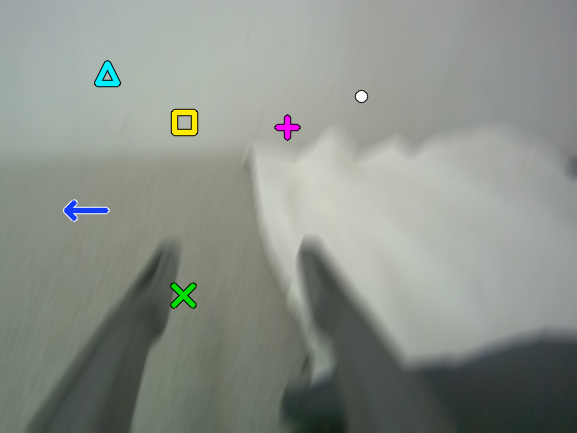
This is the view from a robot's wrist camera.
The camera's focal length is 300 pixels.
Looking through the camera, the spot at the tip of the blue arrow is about 22 centimeters away.
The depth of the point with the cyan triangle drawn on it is 41 centimeters.
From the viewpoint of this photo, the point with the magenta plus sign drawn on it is 55 centimeters away.
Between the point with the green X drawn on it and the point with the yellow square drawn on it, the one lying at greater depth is the point with the yellow square drawn on it.
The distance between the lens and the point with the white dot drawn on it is 55 centimeters.
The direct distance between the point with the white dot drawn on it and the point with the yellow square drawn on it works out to 32 centimeters.
